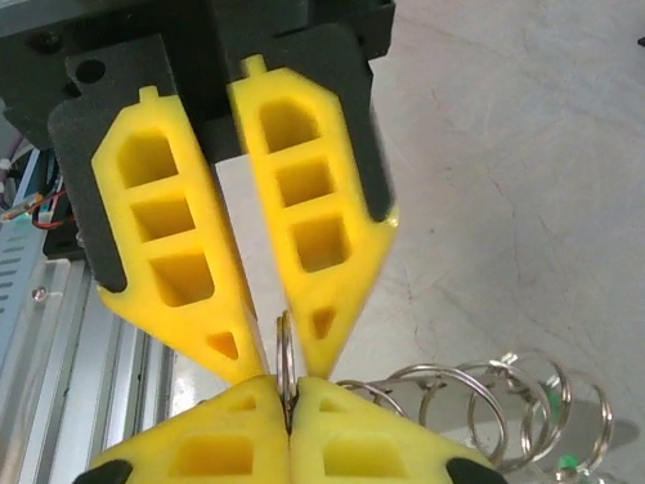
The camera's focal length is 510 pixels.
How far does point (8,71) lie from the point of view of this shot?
Roughly 10.1cm
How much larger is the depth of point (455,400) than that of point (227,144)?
Roughly 13.6cm
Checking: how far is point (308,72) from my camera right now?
Roughly 10.0cm
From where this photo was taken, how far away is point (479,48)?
Roughly 46.8cm
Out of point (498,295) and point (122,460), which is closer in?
Point (122,460)
